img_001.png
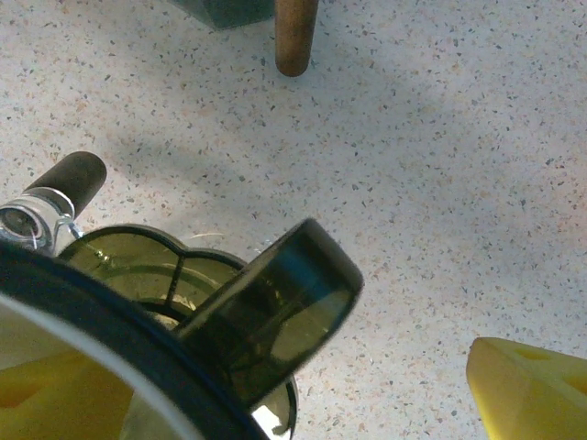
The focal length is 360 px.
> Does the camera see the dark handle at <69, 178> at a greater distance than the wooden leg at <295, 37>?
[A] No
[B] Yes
A
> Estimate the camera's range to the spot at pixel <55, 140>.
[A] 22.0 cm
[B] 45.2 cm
A
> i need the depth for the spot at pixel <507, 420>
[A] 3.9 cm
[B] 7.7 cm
B
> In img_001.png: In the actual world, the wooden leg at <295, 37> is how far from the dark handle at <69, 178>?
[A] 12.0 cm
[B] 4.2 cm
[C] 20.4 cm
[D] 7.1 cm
A
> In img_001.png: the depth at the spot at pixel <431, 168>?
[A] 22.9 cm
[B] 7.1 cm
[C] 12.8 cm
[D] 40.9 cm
A
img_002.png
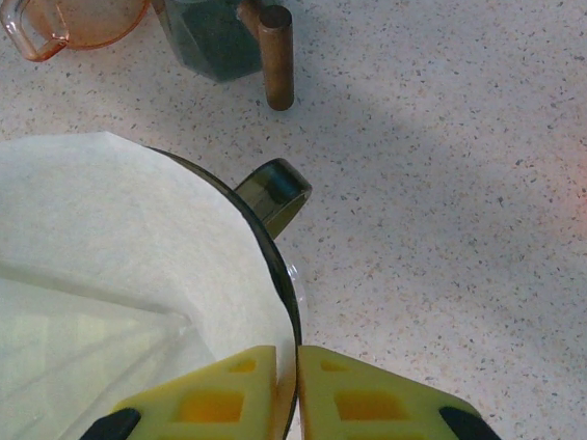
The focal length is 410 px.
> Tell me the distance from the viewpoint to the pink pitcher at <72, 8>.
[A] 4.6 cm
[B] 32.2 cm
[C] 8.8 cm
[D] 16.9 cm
B
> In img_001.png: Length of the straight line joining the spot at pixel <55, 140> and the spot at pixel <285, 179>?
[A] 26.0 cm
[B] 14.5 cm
B
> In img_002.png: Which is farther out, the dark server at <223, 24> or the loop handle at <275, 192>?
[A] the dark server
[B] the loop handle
A
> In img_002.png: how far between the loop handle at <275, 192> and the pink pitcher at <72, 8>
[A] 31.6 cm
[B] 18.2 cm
A
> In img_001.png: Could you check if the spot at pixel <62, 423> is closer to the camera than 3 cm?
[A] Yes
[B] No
B
